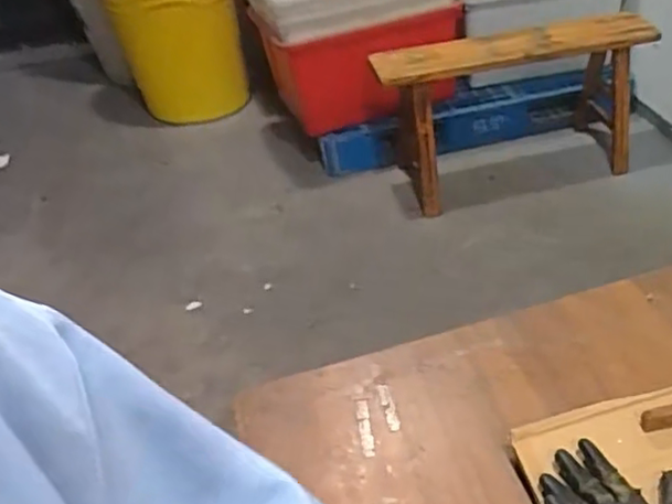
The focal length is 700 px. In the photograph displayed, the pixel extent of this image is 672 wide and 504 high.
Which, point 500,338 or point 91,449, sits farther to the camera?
point 500,338

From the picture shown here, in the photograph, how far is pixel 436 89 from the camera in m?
2.680

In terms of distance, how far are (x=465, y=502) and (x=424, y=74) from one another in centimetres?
174.3

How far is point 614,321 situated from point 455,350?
0.719ft

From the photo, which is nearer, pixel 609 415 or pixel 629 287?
pixel 609 415

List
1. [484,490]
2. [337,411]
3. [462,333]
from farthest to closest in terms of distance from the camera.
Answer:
[462,333] → [337,411] → [484,490]

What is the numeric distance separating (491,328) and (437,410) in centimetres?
16.3

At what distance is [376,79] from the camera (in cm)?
247.4

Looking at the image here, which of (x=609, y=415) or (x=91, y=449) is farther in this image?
(x=609, y=415)

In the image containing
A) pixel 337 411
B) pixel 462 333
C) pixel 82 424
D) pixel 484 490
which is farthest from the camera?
pixel 462 333

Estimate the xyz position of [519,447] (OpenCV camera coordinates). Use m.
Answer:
(0.200, 0.214, 0.729)

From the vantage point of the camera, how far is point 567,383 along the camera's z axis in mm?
831

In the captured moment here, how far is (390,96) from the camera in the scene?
2.456m

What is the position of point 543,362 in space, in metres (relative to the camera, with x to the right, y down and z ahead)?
(0.269, 0.142, 0.867)

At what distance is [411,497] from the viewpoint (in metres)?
0.735

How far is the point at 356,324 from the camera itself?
2.063 meters

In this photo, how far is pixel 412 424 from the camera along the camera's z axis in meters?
0.806

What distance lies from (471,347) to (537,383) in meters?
0.102

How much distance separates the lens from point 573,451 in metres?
0.716

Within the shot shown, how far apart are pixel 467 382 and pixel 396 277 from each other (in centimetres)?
130.5

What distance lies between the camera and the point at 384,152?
2.588m

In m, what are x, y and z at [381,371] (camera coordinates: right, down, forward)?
(0.059, 0.153, 0.887)

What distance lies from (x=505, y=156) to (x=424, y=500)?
2238mm
